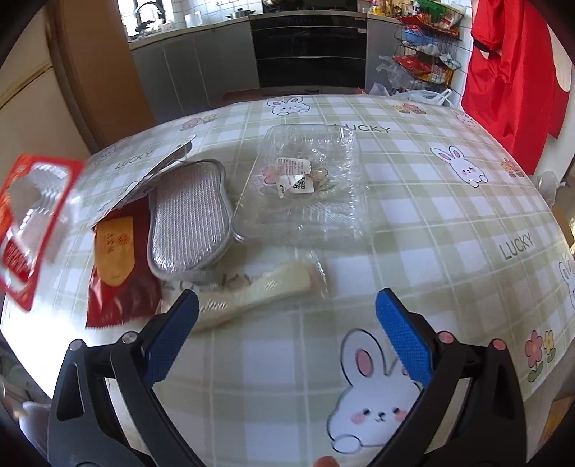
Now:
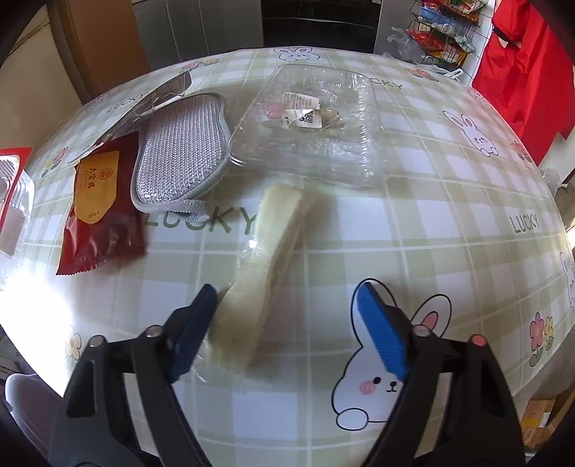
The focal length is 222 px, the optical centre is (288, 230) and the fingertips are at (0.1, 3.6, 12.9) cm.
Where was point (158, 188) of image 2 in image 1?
[172, 258]
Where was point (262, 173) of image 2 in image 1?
[261, 243]
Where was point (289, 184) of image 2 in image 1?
[285, 251]
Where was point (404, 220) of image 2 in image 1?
[389, 273]
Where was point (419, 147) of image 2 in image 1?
[404, 196]
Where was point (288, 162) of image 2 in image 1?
[284, 232]
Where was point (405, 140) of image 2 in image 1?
[391, 191]
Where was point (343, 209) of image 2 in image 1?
[333, 270]
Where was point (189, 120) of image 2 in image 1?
[193, 190]
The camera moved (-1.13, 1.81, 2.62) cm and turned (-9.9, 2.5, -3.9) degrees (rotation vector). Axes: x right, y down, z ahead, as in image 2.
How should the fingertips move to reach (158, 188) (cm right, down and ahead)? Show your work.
Same point in image 1: (172, 258)
Lens distortion: too large to triangulate
Depth by eye ≈ 13.7 cm
Right of the camera ≈ -9.3 cm
Down from the camera ≈ -3.0 cm
Offset = (right, down, depth) − fingertips = (-9.3, -3.0, 13.7) − (0.1, 3.6, 12.9) = (-9.4, -6.6, 0.8) cm
Between the fingers? no
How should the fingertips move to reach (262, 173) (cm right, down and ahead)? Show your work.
Same point in image 1: (261, 243)
Lens distortion: too large to triangulate
Depth by eye ≈ 16.3 cm
Right of the camera = (x − centre x) × depth ÷ focal length = (262 − 288) × 16.3 ÷ 222 = -1.9 cm
Down from the camera = (y − centre y) × depth ÷ focal length = (173 − 230) × 16.3 ÷ 222 = -4.2 cm
Offset = (right, down, depth) − fingertips = (-1.9, -4.2, 16.3) − (0.1, 3.6, 12.9) = (-2.0, -7.8, 3.4) cm
Between the fingers? no
